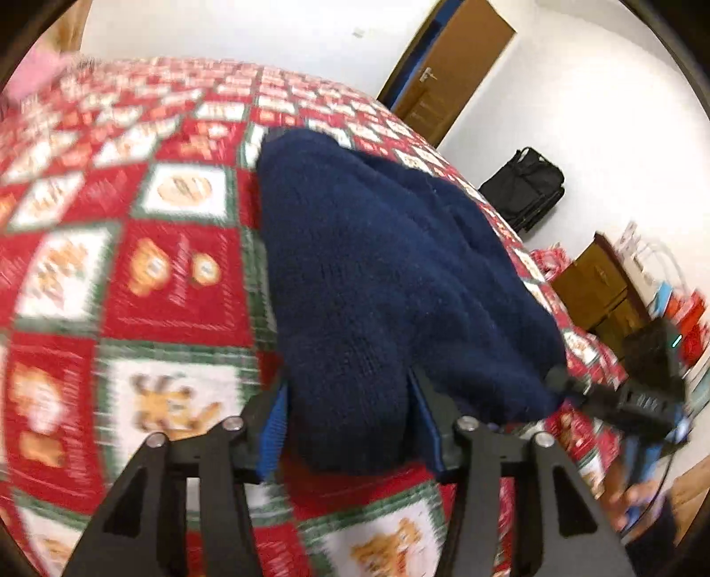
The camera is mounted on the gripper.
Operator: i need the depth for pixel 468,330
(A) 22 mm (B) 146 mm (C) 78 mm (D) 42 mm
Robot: B
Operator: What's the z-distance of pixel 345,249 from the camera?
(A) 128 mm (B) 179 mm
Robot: A
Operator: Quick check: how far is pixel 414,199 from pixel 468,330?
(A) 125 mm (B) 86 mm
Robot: A
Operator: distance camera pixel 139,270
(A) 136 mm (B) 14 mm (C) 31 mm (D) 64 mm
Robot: A
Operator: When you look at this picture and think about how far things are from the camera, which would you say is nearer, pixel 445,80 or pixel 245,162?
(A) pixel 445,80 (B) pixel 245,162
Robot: B
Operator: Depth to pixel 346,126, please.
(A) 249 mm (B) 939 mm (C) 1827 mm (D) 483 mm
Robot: D
